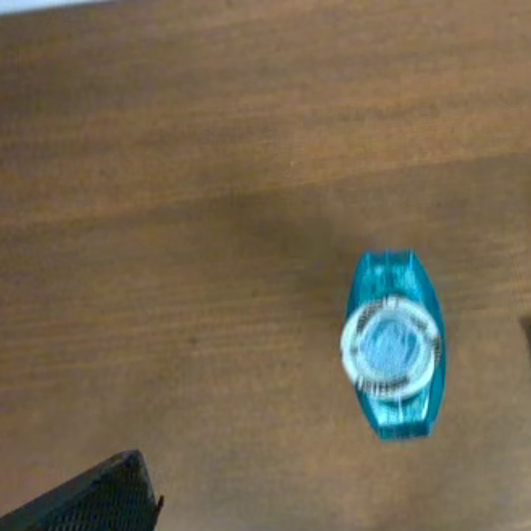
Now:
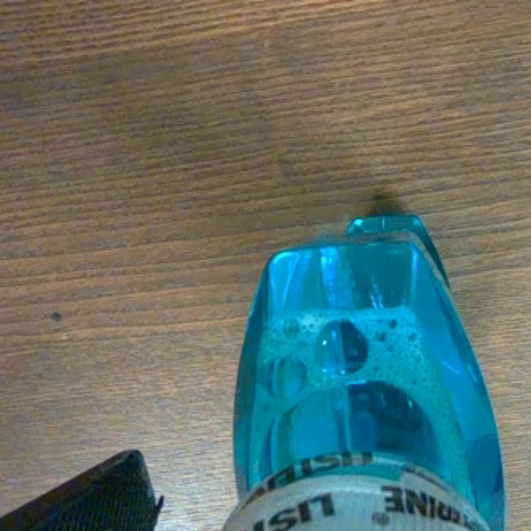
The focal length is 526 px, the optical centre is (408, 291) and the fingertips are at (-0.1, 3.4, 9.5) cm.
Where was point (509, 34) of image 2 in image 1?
[461, 184]
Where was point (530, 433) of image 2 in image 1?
[484, 417]
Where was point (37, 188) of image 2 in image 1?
[191, 265]
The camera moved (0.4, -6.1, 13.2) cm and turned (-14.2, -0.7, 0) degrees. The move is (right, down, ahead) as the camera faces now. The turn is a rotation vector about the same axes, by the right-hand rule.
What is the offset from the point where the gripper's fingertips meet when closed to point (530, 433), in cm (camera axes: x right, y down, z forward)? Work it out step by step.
Match in image 1: (484, 417)
Lens distortion: small
With the camera's turn undone = (484, 417) rotated by (14.2, 0.7, 0) degrees = (488, 284)
Parallax in y = 284 - 433 = -149 px
Pixels from centre = 284 - 291 = -7 px
Depth = (focal length · move down - pixels from centre · move ahead) / parallax = (526 · (-6.1) - (-7) · 13.2) / (-149) = (-3208.6 - (-92.4)) / (-149) = -3116.2 / (-149) = 20.9 cm
Right of the camera = (x - centre x) · depth / focal length = (530 - 408) · 20.9 / 526 = 4.8 cm
Down from the camera = (y - centre y) · depth / focal length = (433 - 291) · 20.9 / 526 = 5.6 cm
From the fingertips = (right, down, depth) - fingertips = (4.8, 5.6, 20.9) - (-0.1, 3.4, 9.5) = (4.9, 2.2, 11.4) cm
Would the fingertips close on that exact spot? no
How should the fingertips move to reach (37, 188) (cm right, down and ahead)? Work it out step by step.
Match in image 1: (191, 265)
Lens distortion: small
With the camera's turn undone = (191, 265) rotated by (14.2, 0.7, 0) degrees = (189, 130)
Parallax in x = 189 - 37 = 152 px
Pixels from centre = 189 - 408 = -219 px
Depth = (focal length · move right - pixels from centre · move ahead) / parallax = (526 · 0.4 - (-219) · 13.2) / 152 = (210.4 - (-2890.8)) / 152 = 3101.2 / 152 = 20.4 cm
Right of the camera ≈ -14.6 cm
Down from the camera ≈ -4.1 cm
From the fingertips = (right, down, depth) - fingertips = (-14.6, -4.1, 20.4) - (-0.1, 3.4, 9.5) = (-14.5, -7.5, 10.9) cm
Would the fingertips close on that exact spot? no
